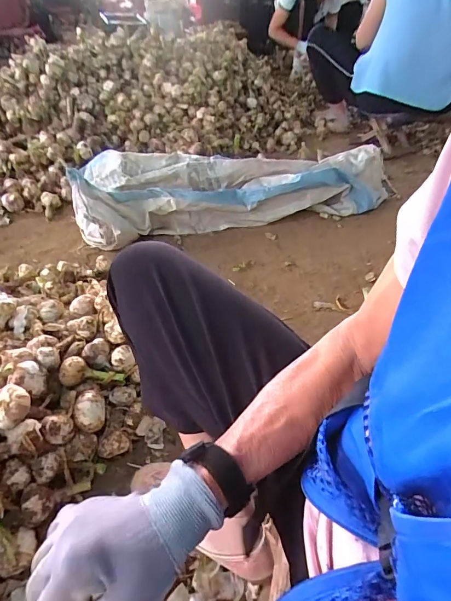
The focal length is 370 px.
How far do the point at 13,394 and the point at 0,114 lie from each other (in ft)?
3.958

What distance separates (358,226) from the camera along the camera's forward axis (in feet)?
3.869

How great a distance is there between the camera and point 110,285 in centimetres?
45.2

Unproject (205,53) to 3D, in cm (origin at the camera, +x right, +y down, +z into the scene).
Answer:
(-8.4, -104.2, 156.3)

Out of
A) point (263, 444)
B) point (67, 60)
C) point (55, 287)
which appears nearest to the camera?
point (263, 444)

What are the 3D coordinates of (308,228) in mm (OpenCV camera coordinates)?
(263, -228, 1173)

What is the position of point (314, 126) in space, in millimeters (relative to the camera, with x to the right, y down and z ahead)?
(427, -830, 1766)

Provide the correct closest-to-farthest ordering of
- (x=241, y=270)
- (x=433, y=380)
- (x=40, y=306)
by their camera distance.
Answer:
(x=433, y=380), (x=40, y=306), (x=241, y=270)

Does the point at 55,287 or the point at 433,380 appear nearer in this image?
the point at 433,380

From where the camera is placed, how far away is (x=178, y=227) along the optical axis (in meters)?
1.105

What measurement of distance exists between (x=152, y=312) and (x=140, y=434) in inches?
12.41

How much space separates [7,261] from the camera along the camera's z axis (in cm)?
99.3

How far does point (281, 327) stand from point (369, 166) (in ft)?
3.388

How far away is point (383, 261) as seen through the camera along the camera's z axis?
40.73 inches

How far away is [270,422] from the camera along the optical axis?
307mm

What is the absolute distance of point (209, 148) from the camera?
1.386 m

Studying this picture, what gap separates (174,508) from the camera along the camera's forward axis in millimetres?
260

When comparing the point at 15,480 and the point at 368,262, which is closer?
the point at 15,480

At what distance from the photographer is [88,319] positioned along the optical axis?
2.217 feet

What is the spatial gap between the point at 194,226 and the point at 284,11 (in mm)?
1489

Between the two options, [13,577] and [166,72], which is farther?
[166,72]

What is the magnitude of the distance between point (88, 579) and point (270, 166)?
1141 mm

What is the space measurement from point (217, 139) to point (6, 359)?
113.0cm
